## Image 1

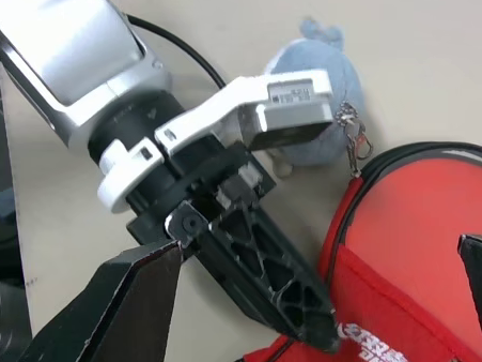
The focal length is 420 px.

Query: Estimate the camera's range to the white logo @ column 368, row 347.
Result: Maybe 20.0cm.
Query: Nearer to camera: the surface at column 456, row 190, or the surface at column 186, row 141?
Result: The surface at column 186, row 141 sits closer.
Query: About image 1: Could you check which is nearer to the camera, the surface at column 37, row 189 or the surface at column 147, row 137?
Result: It's the surface at column 147, row 137.
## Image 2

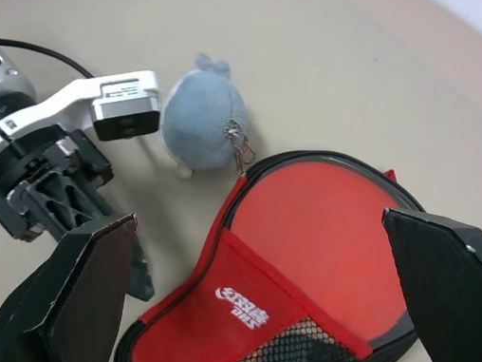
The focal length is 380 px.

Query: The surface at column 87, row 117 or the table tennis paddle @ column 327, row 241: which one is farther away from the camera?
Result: That would be the table tennis paddle @ column 327, row 241.
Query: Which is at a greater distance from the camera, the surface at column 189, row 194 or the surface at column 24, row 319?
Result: The surface at column 189, row 194 is further.
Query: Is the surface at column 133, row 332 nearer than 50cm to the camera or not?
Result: Yes.
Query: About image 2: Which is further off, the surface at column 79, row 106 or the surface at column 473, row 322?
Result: That's the surface at column 79, row 106.
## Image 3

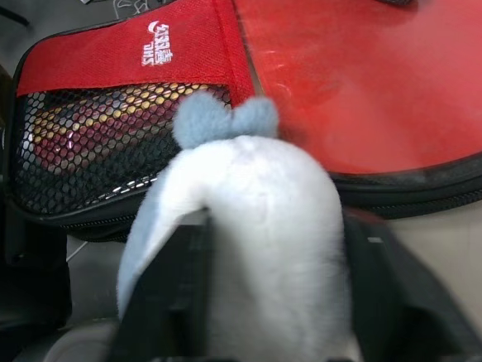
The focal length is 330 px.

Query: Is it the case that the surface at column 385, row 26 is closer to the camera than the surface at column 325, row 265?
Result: No.
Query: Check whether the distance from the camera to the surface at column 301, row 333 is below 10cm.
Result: Yes.
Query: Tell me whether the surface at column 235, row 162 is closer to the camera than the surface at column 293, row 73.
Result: Yes.
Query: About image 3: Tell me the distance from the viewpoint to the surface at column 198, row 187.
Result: The depth is 9.2cm.
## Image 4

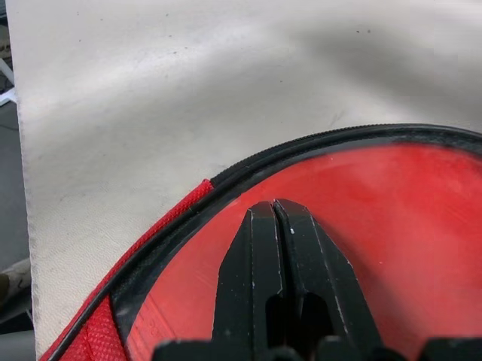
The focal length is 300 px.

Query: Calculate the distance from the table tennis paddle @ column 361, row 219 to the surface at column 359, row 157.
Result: Roughly 2.7cm in a straight line.
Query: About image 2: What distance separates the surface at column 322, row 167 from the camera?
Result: It's roughly 33.7cm from the lens.
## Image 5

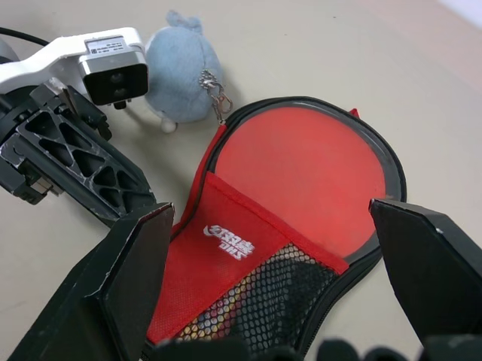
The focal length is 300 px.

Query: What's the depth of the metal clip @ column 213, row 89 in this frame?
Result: I'd estimate 25.3cm.
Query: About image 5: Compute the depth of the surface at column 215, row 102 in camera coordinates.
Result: Estimated at 26.6cm.
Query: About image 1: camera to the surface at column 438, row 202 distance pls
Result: Depth: 26.9cm.
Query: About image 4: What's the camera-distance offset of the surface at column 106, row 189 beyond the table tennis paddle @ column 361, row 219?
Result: Approximately 3.7cm.
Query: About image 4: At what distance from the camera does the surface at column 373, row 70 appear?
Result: I'd estimate 17.1cm.
